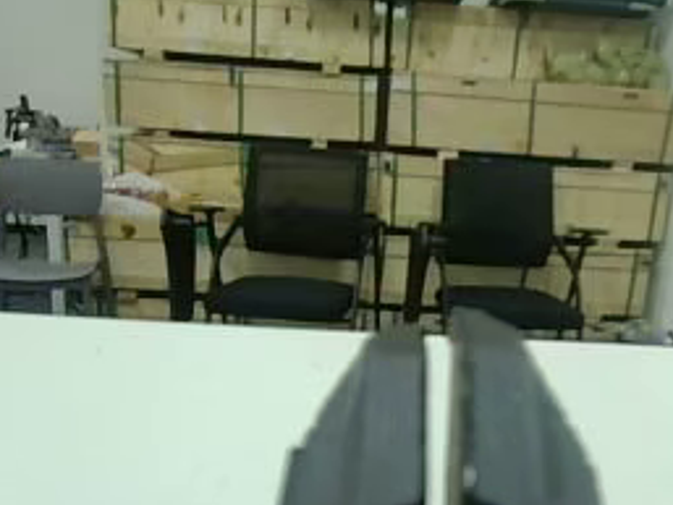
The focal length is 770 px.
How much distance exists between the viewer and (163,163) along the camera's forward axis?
3.42 meters

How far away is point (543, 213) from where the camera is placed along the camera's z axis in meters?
2.97

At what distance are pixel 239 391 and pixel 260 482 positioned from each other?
0.16 metres

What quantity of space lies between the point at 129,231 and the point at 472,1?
5.616 feet

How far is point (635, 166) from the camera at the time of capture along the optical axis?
312.3cm

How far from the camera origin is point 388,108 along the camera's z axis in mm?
3240

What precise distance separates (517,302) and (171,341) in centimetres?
225.0

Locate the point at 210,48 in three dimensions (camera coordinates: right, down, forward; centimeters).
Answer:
(-48.6, -79.1, 338.5)

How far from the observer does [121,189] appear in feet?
10.75

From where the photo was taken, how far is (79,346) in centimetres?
68.0

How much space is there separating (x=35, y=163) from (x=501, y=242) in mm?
1711

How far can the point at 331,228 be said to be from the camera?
308.0 centimetres

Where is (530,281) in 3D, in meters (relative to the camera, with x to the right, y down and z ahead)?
(0.784, 0.110, 3.112)

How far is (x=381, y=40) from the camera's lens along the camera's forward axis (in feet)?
10.83

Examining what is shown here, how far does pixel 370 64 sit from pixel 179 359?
2.81 metres

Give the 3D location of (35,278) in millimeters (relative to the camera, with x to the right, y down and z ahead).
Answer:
(-959, 97, 2644)

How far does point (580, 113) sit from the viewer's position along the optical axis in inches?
123.08
